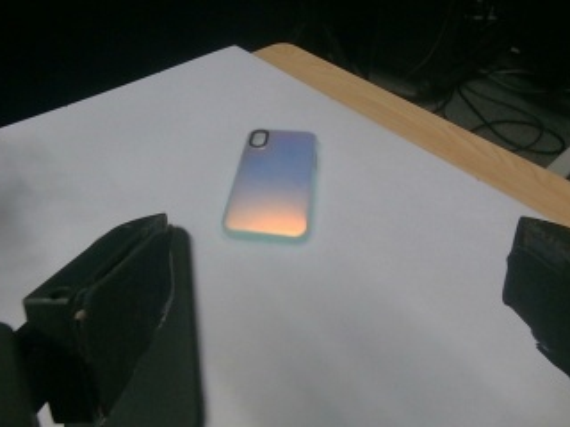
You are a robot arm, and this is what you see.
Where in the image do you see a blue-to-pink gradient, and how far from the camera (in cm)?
<271, 182>, 36.6 centimeters
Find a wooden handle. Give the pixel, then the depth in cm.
There isn't a wooden handle in this view.
